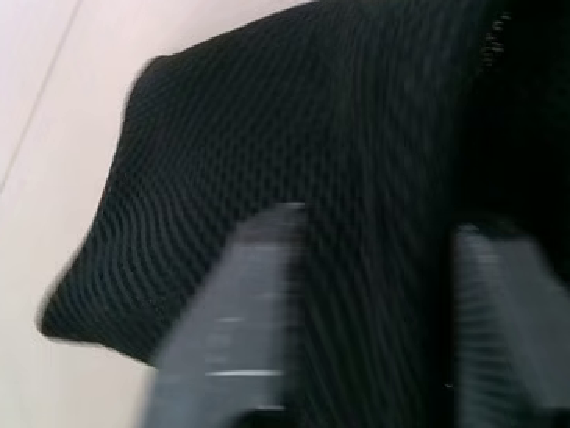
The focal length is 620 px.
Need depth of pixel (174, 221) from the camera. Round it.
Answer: Depth: 16 centimeters.
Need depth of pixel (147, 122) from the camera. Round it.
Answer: Depth: 18 centimeters.
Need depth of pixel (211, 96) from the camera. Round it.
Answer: Depth: 16 centimeters.
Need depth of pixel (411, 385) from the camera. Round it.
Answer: Depth: 8 centimeters.
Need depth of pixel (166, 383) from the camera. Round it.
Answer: Depth: 6 centimeters.
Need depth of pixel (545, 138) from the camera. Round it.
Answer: Depth: 10 centimeters.
